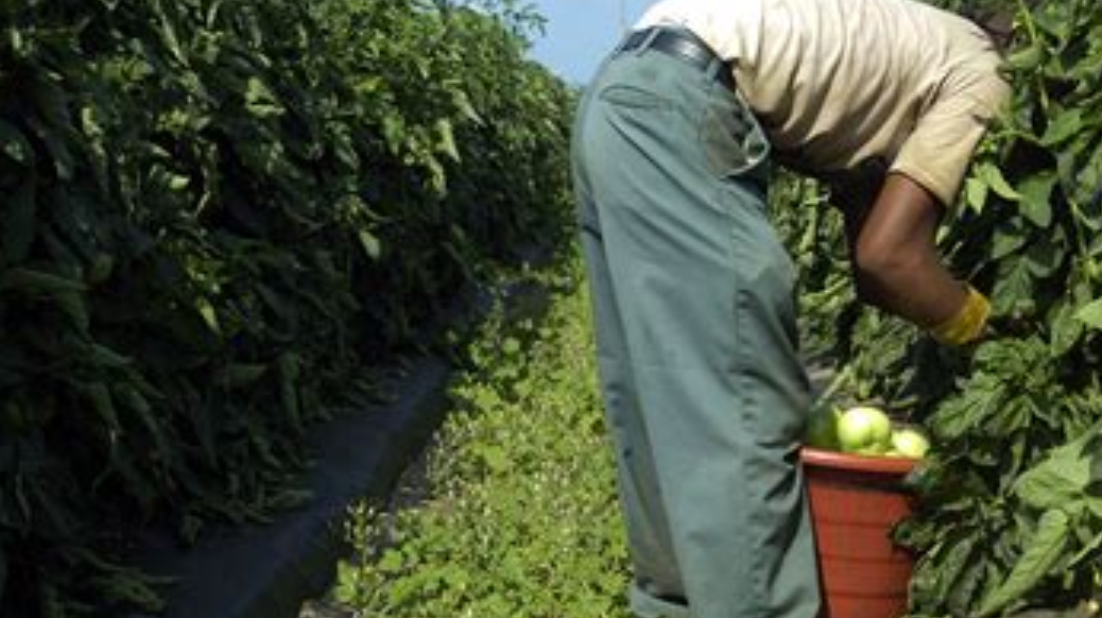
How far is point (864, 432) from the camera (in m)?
3.838
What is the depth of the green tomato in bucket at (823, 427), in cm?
384.8
